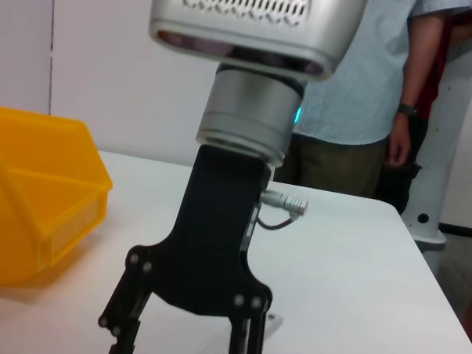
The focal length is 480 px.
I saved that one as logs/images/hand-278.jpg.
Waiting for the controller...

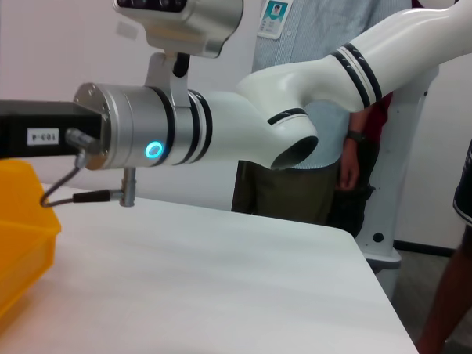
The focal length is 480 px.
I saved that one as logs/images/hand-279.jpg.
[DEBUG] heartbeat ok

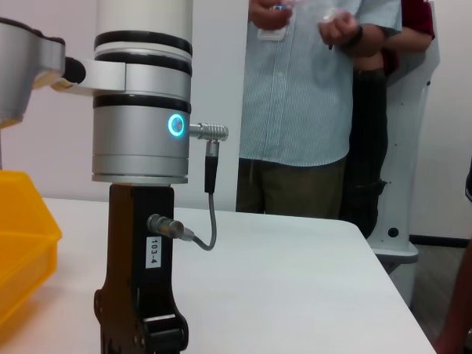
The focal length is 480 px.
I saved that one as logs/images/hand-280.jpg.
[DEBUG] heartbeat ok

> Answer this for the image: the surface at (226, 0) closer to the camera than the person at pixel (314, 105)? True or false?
true
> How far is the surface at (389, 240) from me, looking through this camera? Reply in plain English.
Roughly 201.2 cm from the viewpoint.
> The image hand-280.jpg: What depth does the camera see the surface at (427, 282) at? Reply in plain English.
Looks like 247.8 cm.
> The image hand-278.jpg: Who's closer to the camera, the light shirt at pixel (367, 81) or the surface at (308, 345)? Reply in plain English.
Closer: the surface at (308, 345)
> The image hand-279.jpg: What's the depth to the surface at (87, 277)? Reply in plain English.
Close to 50.2 cm.
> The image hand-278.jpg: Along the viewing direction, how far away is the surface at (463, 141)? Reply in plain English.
It's roughly 283.6 cm from the lens.
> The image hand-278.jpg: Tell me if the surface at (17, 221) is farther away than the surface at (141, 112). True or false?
false
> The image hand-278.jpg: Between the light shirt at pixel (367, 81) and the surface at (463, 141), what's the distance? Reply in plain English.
~203.8 cm
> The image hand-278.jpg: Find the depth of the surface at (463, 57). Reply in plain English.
I'd say 179.2 cm.
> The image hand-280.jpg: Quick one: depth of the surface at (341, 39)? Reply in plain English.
I'd estimate 101.0 cm.
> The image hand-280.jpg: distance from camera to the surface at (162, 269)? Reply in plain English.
Close to 27.7 cm.
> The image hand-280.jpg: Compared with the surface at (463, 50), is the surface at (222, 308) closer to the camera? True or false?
true
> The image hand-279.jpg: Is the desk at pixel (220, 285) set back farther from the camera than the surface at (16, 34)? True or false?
false
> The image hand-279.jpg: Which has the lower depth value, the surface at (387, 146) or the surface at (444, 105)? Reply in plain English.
It's the surface at (387, 146).
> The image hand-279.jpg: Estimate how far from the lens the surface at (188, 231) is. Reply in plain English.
Roughly 67.2 cm.
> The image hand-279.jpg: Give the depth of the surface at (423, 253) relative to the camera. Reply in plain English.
The depth is 304.9 cm.
